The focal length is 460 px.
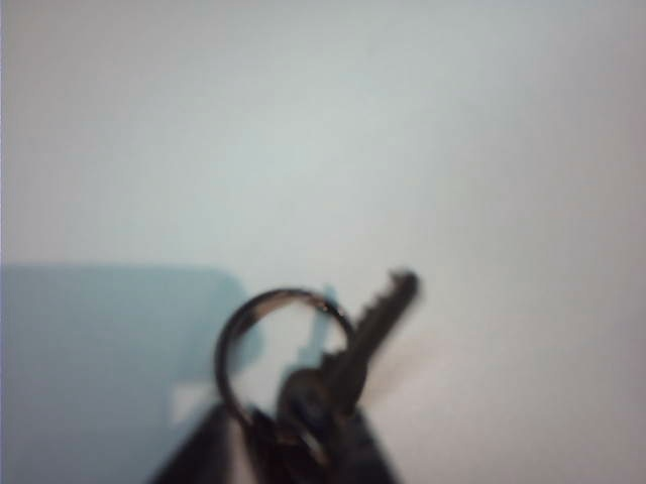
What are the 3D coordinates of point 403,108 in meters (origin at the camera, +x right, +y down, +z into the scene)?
(0.019, -0.035, 0.120)

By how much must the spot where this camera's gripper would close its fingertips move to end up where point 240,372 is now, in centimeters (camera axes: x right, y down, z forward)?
(-1.0, -1.0, 0.2)

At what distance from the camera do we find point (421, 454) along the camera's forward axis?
0.103 metres

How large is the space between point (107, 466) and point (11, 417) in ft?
0.073

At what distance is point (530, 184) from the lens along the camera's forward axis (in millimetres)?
120

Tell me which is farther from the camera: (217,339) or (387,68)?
(387,68)

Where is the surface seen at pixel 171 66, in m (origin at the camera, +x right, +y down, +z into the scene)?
(-0.040, -0.044, 0.115)

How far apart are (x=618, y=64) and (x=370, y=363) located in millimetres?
111

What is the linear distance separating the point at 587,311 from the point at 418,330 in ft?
0.145

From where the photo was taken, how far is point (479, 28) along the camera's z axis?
12.8cm

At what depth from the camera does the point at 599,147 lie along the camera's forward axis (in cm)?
12.5

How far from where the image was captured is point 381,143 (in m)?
0.118

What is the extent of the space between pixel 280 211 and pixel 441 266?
42 mm

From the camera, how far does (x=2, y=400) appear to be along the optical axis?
95mm

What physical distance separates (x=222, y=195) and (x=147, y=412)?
0.051 meters

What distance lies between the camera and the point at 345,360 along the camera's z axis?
96 millimetres

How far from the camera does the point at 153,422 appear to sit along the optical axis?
0.097 metres

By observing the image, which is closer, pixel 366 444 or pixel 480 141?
pixel 366 444

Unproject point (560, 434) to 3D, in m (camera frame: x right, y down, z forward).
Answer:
(0.054, 0.045, 0.108)

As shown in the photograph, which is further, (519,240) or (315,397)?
(519,240)

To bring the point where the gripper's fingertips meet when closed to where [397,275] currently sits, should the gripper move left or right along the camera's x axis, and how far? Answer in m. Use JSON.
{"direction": "right", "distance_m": 0.025}

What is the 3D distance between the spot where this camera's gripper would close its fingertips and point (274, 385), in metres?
0.009

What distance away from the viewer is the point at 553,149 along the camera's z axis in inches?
4.86

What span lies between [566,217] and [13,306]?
5.22 inches
